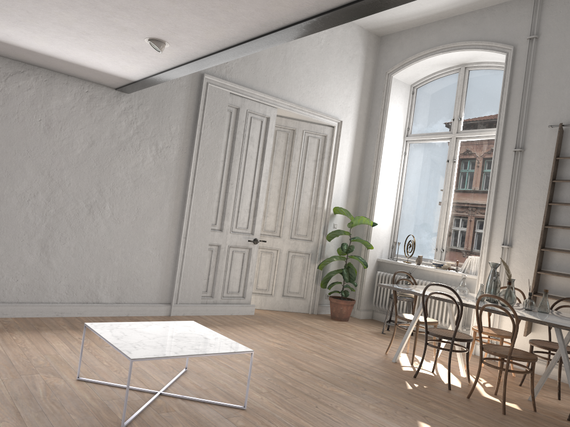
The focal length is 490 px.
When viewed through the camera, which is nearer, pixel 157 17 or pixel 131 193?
pixel 157 17

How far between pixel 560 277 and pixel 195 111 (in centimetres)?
454

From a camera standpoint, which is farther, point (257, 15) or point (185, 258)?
point (185, 258)

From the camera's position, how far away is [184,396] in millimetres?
3335

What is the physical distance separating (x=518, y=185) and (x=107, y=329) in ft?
15.8

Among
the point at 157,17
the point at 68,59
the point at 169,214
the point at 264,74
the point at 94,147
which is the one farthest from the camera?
the point at 264,74

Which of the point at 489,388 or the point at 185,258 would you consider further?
the point at 185,258

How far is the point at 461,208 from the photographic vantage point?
6.96m

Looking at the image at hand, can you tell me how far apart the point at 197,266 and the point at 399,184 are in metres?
3.54

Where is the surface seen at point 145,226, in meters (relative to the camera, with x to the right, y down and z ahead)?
(-1.59, 0.10, 5.63)

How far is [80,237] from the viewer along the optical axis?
519 centimetres

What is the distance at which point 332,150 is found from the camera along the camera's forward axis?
7.36 meters

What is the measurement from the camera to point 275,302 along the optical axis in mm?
7186

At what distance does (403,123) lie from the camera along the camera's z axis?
7.79m

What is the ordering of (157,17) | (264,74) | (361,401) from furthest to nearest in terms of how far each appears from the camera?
(264,74) → (361,401) → (157,17)

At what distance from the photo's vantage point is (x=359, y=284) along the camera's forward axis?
755 centimetres

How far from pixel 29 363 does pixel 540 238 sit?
513cm

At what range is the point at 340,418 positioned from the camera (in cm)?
335

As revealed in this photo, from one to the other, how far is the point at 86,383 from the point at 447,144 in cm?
583

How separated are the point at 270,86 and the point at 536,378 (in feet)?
15.4

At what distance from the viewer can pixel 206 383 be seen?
3.69 metres

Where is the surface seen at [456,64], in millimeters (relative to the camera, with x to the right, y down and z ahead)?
(2506, -2235, 7205)

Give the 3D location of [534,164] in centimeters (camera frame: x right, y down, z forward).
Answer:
(289, -62, 573)
